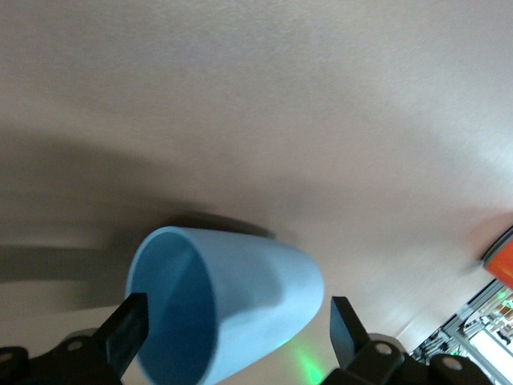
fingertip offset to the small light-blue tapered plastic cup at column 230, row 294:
2mm to the left, 23mm up and 31mm back.
